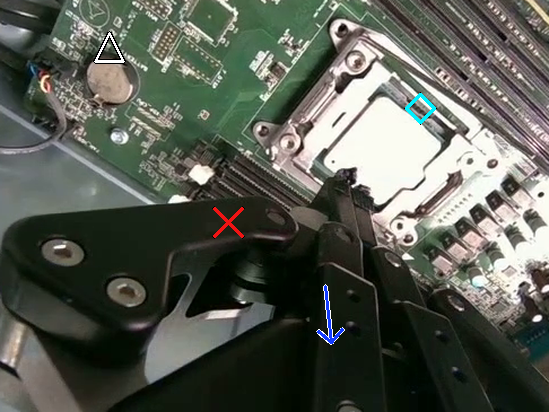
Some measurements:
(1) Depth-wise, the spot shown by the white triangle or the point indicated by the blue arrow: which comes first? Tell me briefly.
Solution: The point indicated by the blue arrow is nearer the lens.
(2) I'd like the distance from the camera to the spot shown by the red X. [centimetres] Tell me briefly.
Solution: The depth is 10.2 centimetres.
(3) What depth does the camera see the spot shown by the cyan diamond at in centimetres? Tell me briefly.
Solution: 19.5 centimetres.
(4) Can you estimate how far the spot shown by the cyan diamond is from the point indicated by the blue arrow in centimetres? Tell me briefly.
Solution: The distance is about 14.8 centimetres.
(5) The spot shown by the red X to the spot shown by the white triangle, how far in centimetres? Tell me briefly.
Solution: 13.7 centimetres or so.
